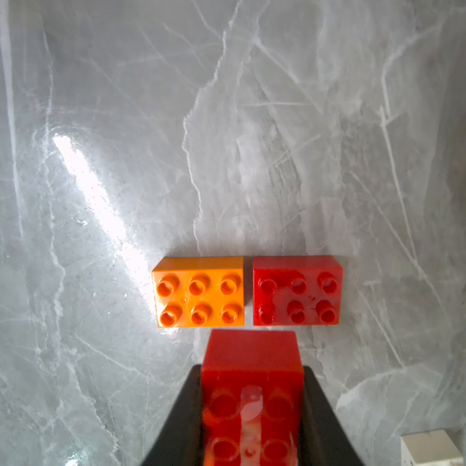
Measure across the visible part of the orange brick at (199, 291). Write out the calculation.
Physical size ≈ 4.6 cm
Edges: (154, 292), (243, 291)
Size in pixels = √((243 − 154)² + (292 − 291)²) = 89 px
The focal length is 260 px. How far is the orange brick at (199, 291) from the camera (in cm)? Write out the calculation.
Depth = focal length × physical size ÷ size in pixels = 260 × 4.6 ÷ 89 = 13.4 cm
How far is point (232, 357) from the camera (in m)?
0.085
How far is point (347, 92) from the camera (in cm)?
13.5
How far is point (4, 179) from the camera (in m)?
0.142
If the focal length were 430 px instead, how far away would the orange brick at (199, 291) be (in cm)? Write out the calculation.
Depth = focal length × physical size ÷ size in pixels = 430 × 4.6 ÷ 89 = 22.2 cm
